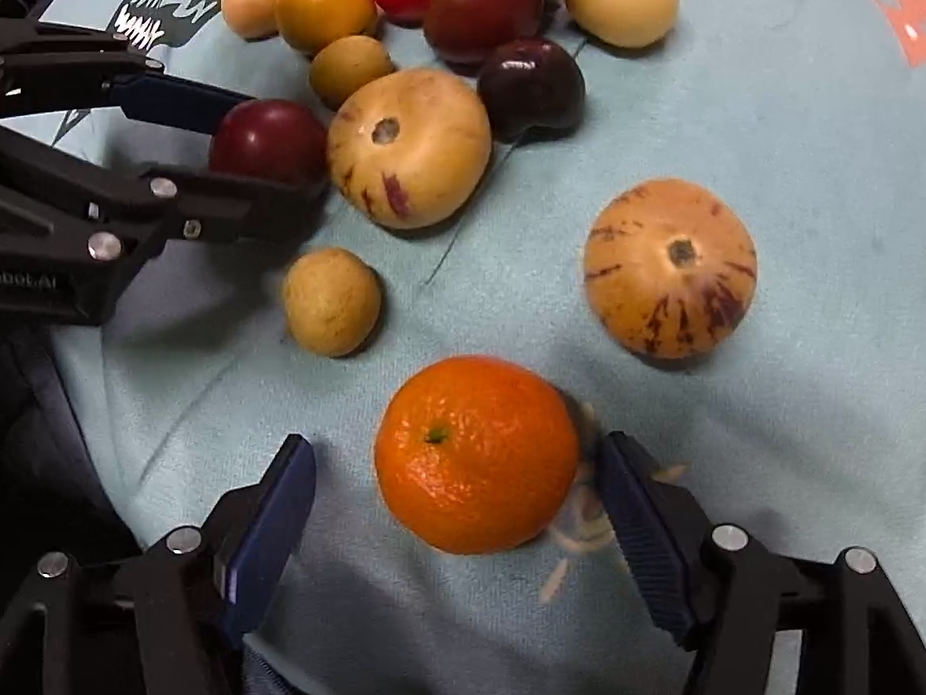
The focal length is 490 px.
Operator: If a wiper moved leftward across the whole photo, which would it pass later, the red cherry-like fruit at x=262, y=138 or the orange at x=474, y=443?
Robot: the red cherry-like fruit
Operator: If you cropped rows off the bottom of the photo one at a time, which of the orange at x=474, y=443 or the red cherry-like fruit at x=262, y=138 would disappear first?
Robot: the orange
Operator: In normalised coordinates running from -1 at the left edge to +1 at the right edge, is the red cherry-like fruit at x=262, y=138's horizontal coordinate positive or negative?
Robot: negative
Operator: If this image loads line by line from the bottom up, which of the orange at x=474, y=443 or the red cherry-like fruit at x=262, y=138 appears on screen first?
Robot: the orange
